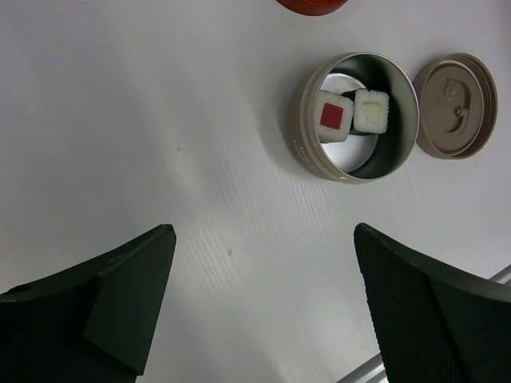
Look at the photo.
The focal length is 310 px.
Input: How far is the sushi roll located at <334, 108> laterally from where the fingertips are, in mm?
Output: Should be 64 millimeters right.
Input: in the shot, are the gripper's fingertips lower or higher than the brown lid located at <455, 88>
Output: In the shot, the gripper's fingertips appear lower than the brown lid located at <455, 88>.
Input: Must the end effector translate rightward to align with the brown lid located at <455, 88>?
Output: Yep.
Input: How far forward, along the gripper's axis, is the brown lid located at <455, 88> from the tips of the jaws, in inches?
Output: 9.5 inches or so.
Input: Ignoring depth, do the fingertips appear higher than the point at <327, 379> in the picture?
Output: Yep.
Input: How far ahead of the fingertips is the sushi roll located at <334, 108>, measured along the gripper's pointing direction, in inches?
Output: Close to 6.1 inches.
